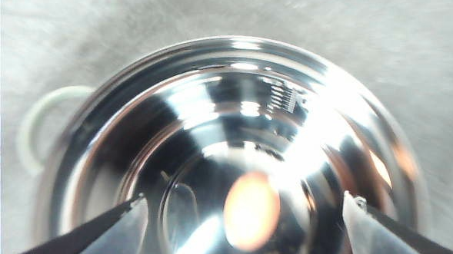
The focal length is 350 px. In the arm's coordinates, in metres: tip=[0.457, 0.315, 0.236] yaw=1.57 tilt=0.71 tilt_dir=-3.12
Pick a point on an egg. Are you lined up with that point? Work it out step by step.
Egg: pixel (251, 211)
Spot straight below the gripper: (253, 231)
Offset right in the picture ~ -0.001 m
Offset up in the picture ~ 0.015 m
Picture right, in the arm's axes = (cos(yaw), sin(yaw)) = (cos(1.57), sin(1.57)) = (0.001, 1.000)
Picture up, in the arm's axes = (-sin(yaw), cos(yaw)) = (-1.000, 0.001)
Move = offset right * picture right + offset up * picture up = -0.001 * (0.001, 1.000) + 0.015 * (-1.000, 0.001) = (-0.015, -0.001) m
Target = tip + move = (0.457, 0.315) + (-0.015, -0.001) = (0.442, 0.314) m
Length of the move = sqrt((-0.015)**2 + (-0.001)**2) = 0.015 m
Lined up (within 0.02 m)? 0.015 < 0.02, so yes
